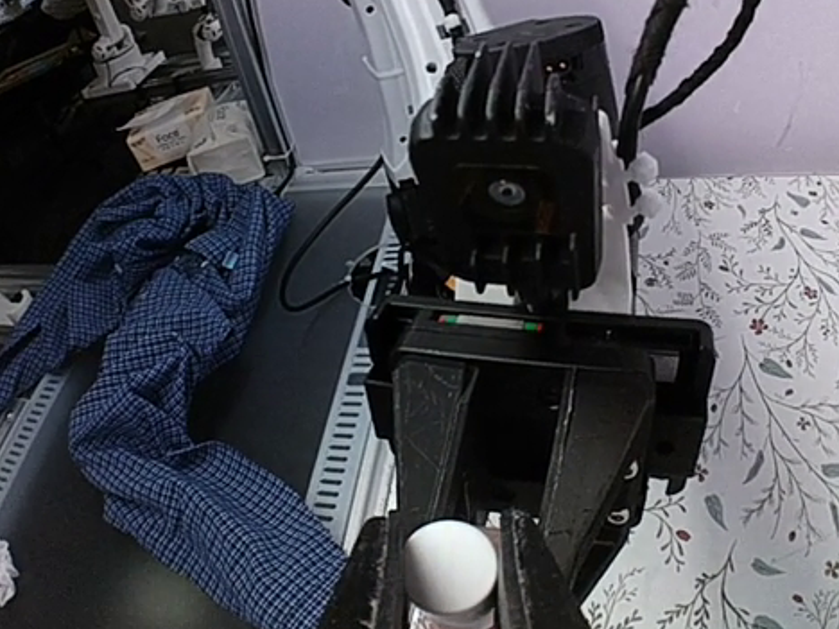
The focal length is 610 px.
From the tips of the fingers, how far is it to the white cap at pixel (450, 556), in millimetres? Write numbers in words.
eleven millimetres
